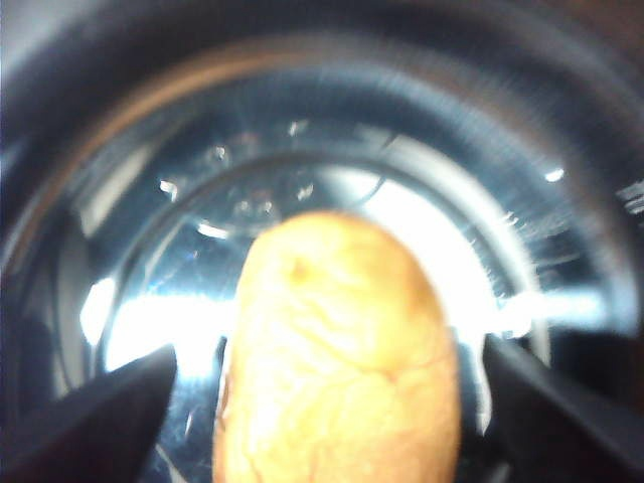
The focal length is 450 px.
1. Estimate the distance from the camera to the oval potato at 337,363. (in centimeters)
8.8
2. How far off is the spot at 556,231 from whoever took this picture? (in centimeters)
12.5
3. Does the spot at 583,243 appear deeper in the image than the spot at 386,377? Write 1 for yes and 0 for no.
1
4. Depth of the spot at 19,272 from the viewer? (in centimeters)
12.0
